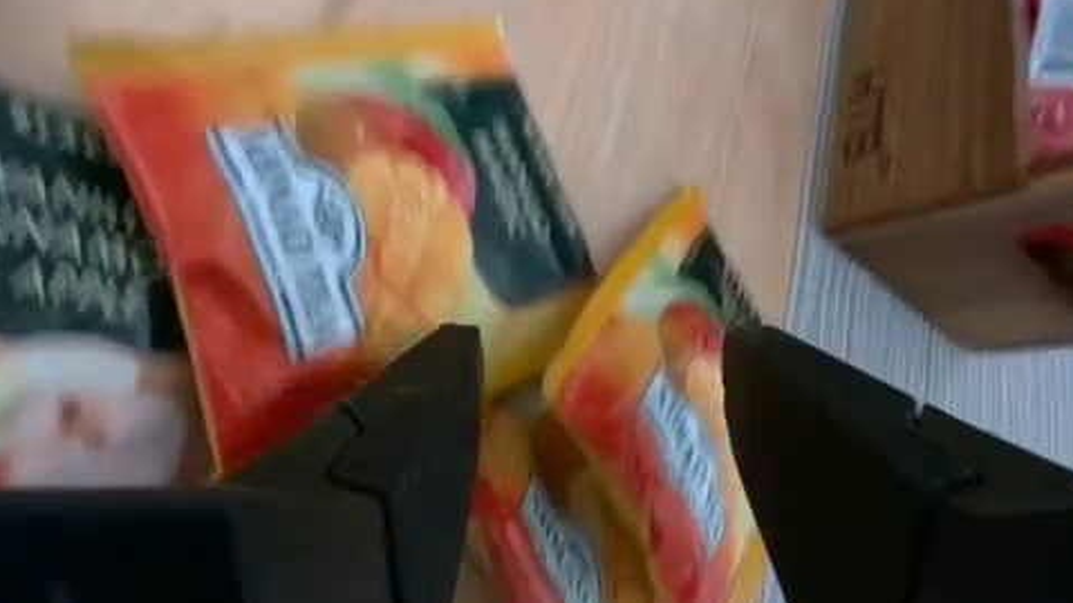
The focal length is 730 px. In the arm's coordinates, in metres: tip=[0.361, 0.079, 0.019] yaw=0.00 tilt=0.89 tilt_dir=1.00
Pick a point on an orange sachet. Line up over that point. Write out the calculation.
Orange sachet: pixel (652, 404)
Where the gripper would land: (527, 360)
Gap right in the image ≈ 0.022 m
Gap up in the image ≈ -0.007 m
Image right, in the arm's axes = (cos(yaw), sin(yaw)) = (cos(0.00), sin(0.00)) = (1.000, 0.000)
Image up, in the arm's axes = (-sin(yaw), cos(yaw)) = (0.000, 1.000)
Move = gap right · image right + gap up · image up = 0.022 · (1.000, 0.000) + (-0.007) · (0.000, 1.000) = (0.022, -0.007) m
New position = tip + move = (0.361, 0.079) + (0.022, -0.007) = (0.383, 0.072) m
Length of the move = √(0.022² + (-0.007)²) = 0.023 m
Lined up already (within 0.02 m)? 0.023 ≥ 0.02, so no
